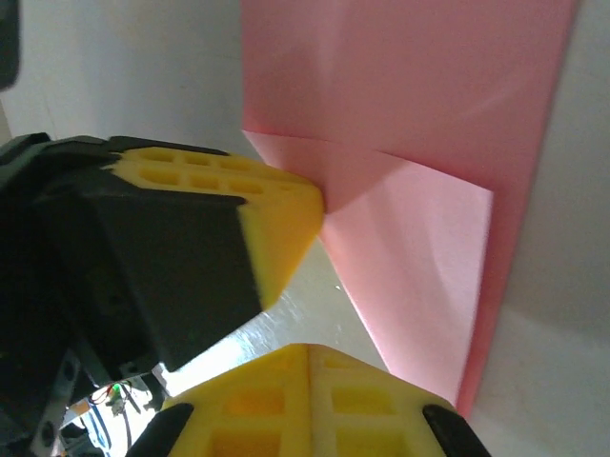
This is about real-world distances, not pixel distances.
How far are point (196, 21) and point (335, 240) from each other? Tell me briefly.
The distance is about 4.0 inches.
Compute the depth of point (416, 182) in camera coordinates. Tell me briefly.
4.0 inches from the camera.
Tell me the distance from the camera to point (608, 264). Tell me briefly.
Estimated at 3.1 inches.
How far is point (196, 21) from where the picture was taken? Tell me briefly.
Somewhere near 5.8 inches.
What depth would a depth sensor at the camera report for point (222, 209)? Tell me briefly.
3.7 inches or so.
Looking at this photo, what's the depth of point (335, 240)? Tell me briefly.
Around 5.2 inches.
